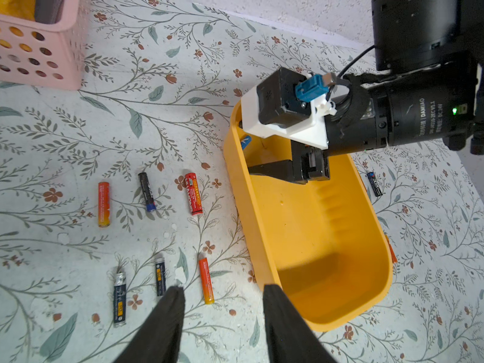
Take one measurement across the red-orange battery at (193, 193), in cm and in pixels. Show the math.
Actual size ≈ 4.7 cm
Edges: (189, 173), (197, 214)
Apparent size = √((197 − 189)² + (214 − 173)²) = 42 px
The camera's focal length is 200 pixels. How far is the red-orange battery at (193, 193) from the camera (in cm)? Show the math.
Distance from the camera = focal length × actual size ÷ apparent size = 200 × 4.7 ÷ 42 = 22.4 cm
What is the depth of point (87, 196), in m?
0.213
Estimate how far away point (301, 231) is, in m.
0.281
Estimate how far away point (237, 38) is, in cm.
37.0
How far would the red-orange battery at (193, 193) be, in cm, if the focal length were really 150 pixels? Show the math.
Distance from the camera = focal length × actual size ÷ apparent size = 150 × 4.7 ÷ 42 = 16.8 cm
